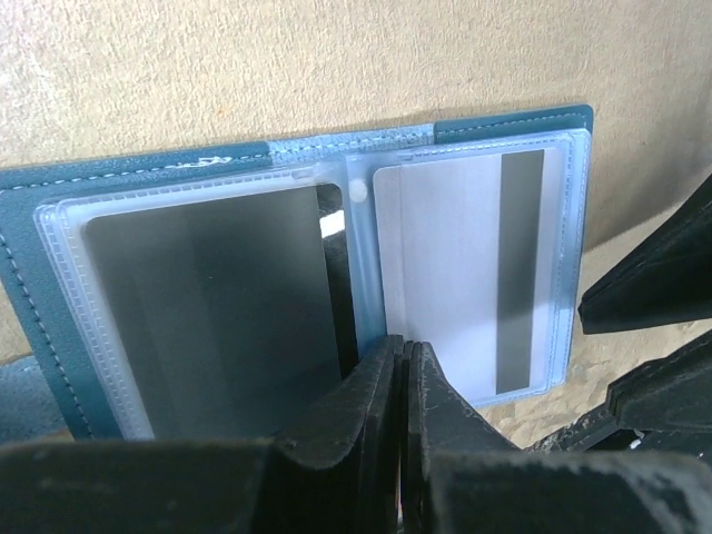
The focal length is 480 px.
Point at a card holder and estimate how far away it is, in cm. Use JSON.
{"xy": [234, 275], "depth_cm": 11.7}
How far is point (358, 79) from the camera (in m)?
0.121
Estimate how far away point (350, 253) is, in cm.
12.8
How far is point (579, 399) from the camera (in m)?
0.212
